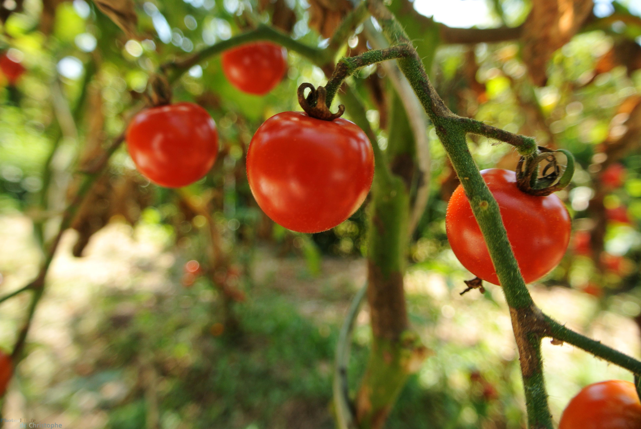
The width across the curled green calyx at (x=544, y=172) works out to 1.6 cm.
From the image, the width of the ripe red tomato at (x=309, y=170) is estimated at 3.2 cm.
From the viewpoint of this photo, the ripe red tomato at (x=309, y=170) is 9.3 cm away.
